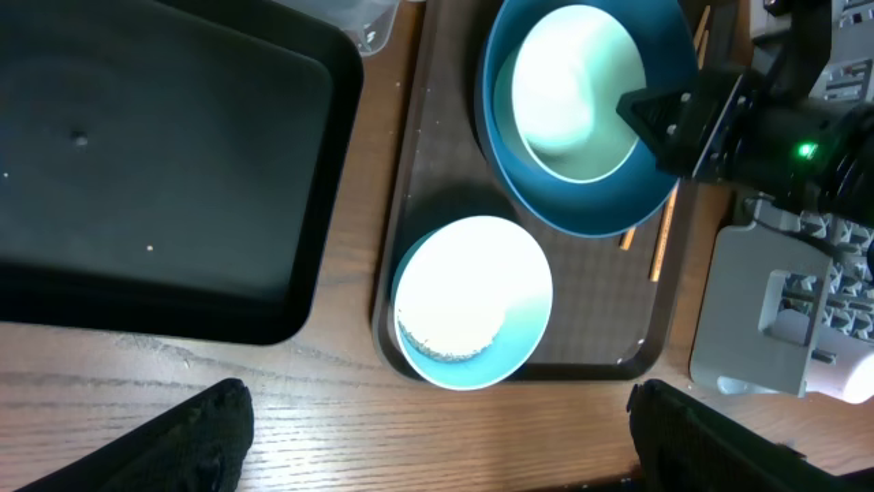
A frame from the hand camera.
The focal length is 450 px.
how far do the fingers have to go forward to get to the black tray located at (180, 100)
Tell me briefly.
19.3 centimeters more.
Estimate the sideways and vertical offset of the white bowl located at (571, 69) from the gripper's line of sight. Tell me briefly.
10.3 centimeters right and 4.5 centimeters up.
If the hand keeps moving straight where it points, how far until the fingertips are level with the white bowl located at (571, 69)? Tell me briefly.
About 30.1 centimeters, forward only.
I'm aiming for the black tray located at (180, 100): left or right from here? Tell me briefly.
Left, judging by the image.
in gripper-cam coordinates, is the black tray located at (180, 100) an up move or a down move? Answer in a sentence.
Go up.
